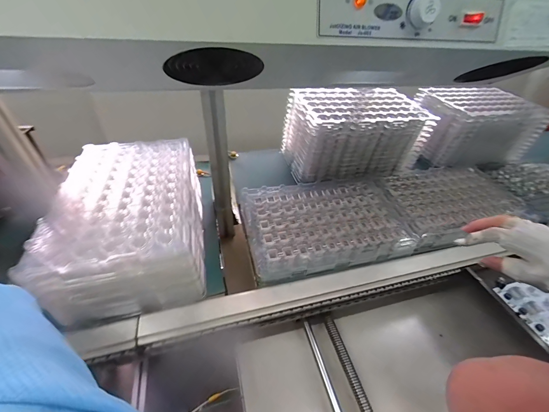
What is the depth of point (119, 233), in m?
0.416
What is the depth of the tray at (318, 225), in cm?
54.5
